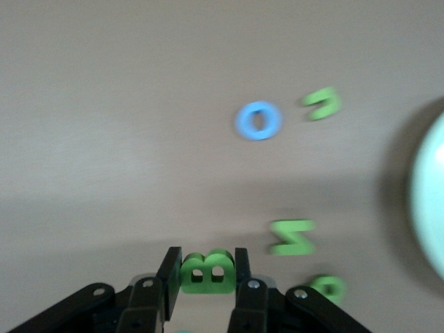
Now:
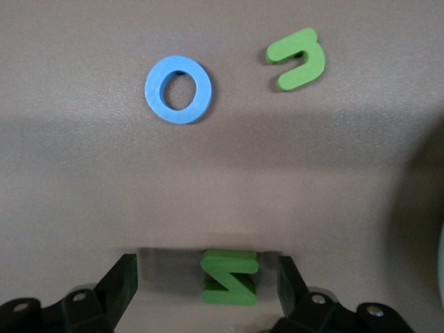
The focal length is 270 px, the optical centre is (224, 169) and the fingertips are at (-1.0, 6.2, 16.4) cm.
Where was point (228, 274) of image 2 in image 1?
[296, 231]
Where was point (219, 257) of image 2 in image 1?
[288, 221]
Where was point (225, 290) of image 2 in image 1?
[293, 243]
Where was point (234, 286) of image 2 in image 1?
[300, 240]
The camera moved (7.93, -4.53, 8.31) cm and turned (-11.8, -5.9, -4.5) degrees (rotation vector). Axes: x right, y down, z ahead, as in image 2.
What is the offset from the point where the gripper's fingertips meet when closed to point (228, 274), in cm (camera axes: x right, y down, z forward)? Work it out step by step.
Same point in image 1: (296, 231)
Lens distortion: small
Corrected for the turn = (296, 231) rotated by (11.8, 5.9, 4.5) degrees = (321, 182)
Parallax in x = 321 − 228 = 93 px
Pixels from centre = 321 − 224 = 97 px
Depth = (focal length × move right − pixels from centre × move ahead) / parallax = (270 × 7.93 − 97 × 8.31) / 93 = (2141.1 − 806.07) / 93 = 1335.03 / 93 = 14.4 cm
Right of the camera = (x − centre x) × depth / focal length = (228 − 224) × 14.4 / 270 = 0.2 cm
Down from the camera = (y − centre y) × depth / focal length = (274 − 169) × 14.4 / 270 = 5.6 cm
Offset = (right, down, depth) − fingertips = (0.2, 5.6, 14.4) − (-1.0, 6.2, 16.4) = (1.2, -0.6, -2.0) cm
Is that point where the fingertips would close? yes
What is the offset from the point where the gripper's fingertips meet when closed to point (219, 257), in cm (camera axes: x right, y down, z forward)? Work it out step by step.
Same point in image 1: (288, 221)
Lens distortion: small
Corrected for the turn = (288, 221) rotated by (11.8, 5.9, 4.5) degrees = (314, 171)
Parallax in x = 314 − 219 = 95 px
Pixels from centre = 314 − 224 = 90 px
Depth = (focal length × move right − pixels from centre × move ahead) / parallax = (270 × 7.93 − 90 × 8.31) / 95 = (2141.1 − 747.9) / 95 = 1393.2 / 95 = 14.7 cm
Right of the camera = (x − centre x) × depth / focal length = (219 − 224) × 14.7 / 270 = -0.3 cm
Down from the camera = (y − centre y) × depth / focal length = (257 − 169) × 14.7 / 270 = 4.8 cm
Offset = (right, down, depth) − fingertips = (-0.3, 4.8, 14.7) − (-1.0, 6.2, 16.4) = (0.7, -1.4, -1.7) cm
Is that point where the fingertips would close? maybe
